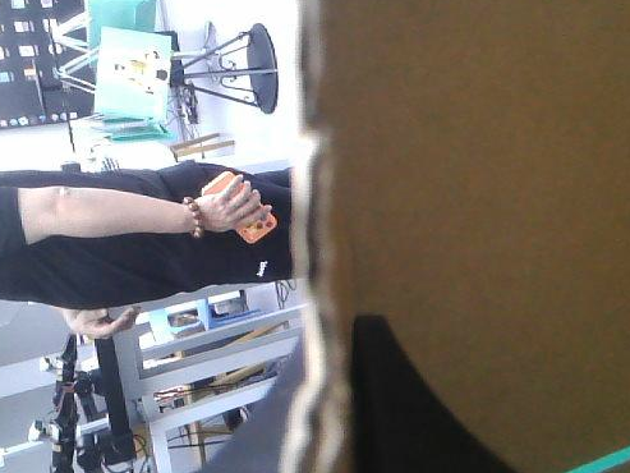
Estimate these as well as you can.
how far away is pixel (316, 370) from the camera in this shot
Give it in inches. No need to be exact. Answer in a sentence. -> Pixel (316, 370) has a depth from the camera of 4 inches.
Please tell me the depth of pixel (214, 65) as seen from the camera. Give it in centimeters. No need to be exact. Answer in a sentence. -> Looking through the camera, pixel (214, 65) is about 463 centimeters away.
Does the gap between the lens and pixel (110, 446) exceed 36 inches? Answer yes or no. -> Yes
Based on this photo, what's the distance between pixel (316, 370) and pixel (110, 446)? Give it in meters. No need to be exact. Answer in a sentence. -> The actual distance between pixel (316, 370) and pixel (110, 446) is close to 2.06 meters.
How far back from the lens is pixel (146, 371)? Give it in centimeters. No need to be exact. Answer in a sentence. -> Pixel (146, 371) lies at roughly 208 centimeters from the camera.
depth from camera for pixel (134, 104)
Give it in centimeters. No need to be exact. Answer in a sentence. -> From where the picture was taken, pixel (134, 104) is about 353 centimeters away.
